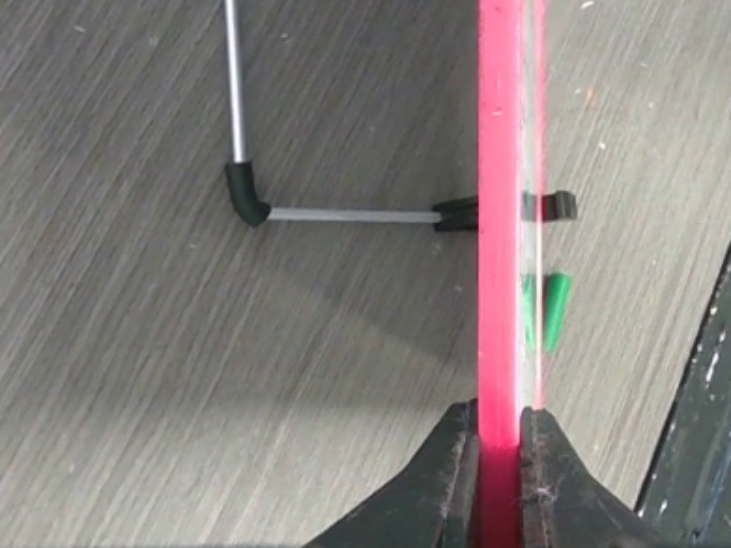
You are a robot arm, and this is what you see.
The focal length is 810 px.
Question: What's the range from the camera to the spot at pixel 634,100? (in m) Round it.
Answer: The camera is 0.46 meters from the spot at pixel 634,100.

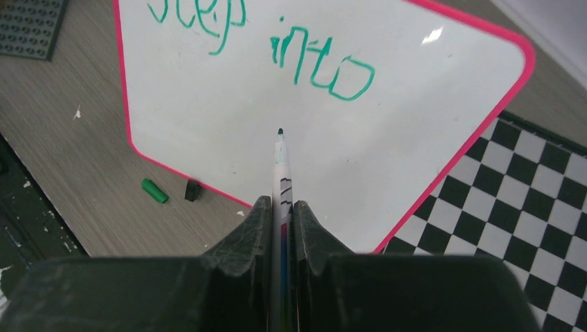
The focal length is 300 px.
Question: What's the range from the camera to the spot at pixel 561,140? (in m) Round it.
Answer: The camera is 0.42 meters from the spot at pixel 561,140.

